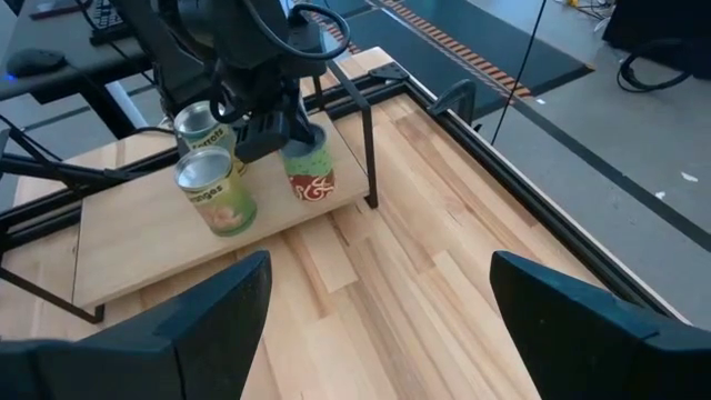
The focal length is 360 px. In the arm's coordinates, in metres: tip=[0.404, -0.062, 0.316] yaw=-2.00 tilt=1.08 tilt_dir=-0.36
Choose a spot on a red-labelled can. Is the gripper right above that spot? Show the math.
Red-labelled can: at (309, 168)
Where the gripper would land: below the picture
Error right in the picture ≈ -0.090 m
Error up in the picture ≈ 0.266 m
Picture right, in the arm's axes = (cos(yaw), sin(yaw)) = (cos(-2.00), sin(-2.00)) = (-0.416, -0.909)
Picture up, in the arm's axes = (-sin(yaw), cos(yaw)) = (0.909, -0.416)
Move = error right · picture right + error up · picture up = -0.090 · (-0.416, -0.909) + 0.266 · (0.909, -0.416) = (0.279, -0.029) m
Goal = tip + move = (0.404, -0.062) + (0.279, -0.029) = (0.683, -0.091) m
Length of the move = √(0.279² + (-0.029)²) = 0.281 m
Lined up (within 0.02 m)? 0.281 ≥ 0.02, so no
